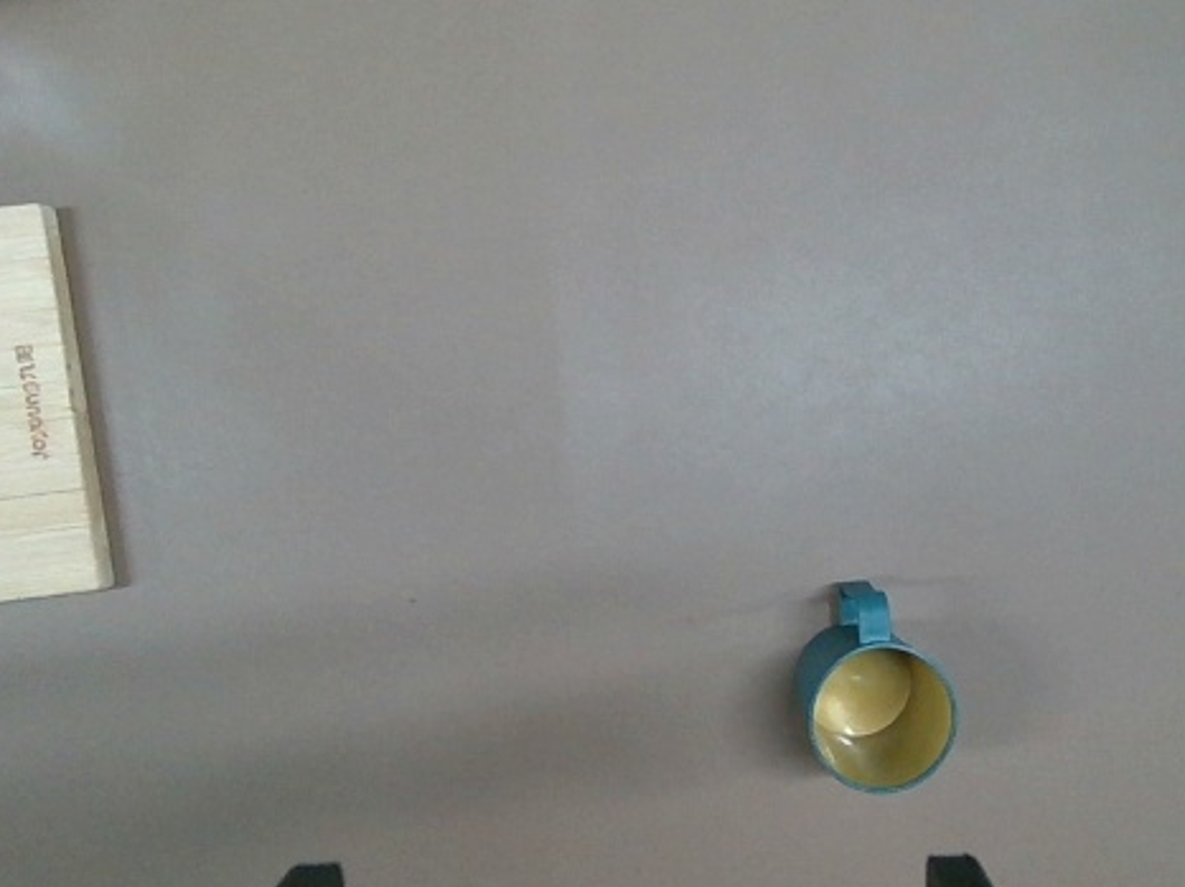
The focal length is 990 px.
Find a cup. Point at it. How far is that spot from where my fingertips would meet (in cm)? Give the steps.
Where the fingertips would meet: at (642, 873), depth: about 16.4 cm
Cup: at (873, 700), depth: about 61.8 cm
Forward = object depth - fingertip depth = 61.8 - 16.4 = 45.4 cm
Right of the fingertips: about 11.5 cm
Down from the fingertips: about 5.7 cm
Straight-line distance = sqrt(forward^2 + right^2 + down^2) = sqrt(45.4^2 + 11.5^2 + 5.7^2) = 47.2 cm
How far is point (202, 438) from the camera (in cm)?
61.4
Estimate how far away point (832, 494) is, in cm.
61.8
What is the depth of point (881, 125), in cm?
60.3
